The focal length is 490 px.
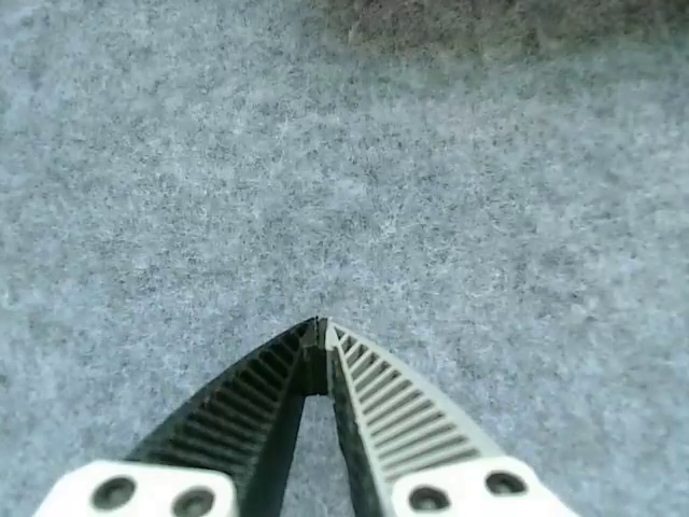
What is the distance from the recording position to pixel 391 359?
0.105 meters

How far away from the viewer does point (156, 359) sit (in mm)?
127

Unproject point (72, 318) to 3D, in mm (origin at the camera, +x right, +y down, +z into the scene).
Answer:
(-69, 17, 129)

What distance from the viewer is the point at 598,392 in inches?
4.73

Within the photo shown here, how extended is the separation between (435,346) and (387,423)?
1.52 inches

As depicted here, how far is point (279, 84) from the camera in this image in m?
0.130

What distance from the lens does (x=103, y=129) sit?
5.20 inches

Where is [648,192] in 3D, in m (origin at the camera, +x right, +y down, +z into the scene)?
(0.078, -0.015, 0.123)

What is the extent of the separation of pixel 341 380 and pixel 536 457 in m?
0.055

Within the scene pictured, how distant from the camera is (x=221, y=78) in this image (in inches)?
5.15

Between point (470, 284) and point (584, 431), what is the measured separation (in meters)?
0.044

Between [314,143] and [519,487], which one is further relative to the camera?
[314,143]

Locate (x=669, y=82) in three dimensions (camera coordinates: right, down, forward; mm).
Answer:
(85, -43, 124)

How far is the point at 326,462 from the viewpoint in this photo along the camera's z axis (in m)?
0.120

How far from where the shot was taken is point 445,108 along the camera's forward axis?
0.416 feet

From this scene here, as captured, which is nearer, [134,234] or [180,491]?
[180,491]

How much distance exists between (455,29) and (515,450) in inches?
4.23

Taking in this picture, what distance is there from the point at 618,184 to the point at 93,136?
138 mm

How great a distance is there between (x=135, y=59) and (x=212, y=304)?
2.73 inches

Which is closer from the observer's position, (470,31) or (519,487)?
(519,487)

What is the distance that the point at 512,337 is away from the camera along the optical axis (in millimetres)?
122
